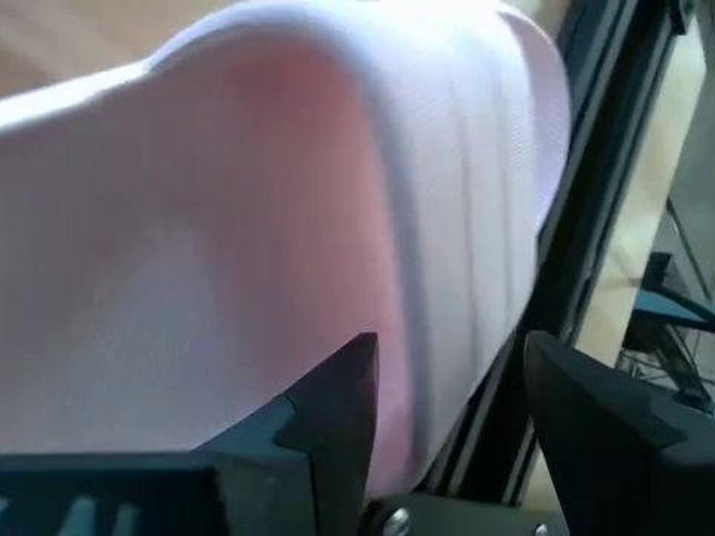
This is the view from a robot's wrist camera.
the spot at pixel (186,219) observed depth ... 116 mm
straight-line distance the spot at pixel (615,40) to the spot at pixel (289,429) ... 228 mm
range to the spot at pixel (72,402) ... 106 mm
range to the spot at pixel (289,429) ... 64 mm
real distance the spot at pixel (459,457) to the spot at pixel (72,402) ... 125 mm
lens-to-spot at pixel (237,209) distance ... 121 mm
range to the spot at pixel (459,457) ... 174 mm
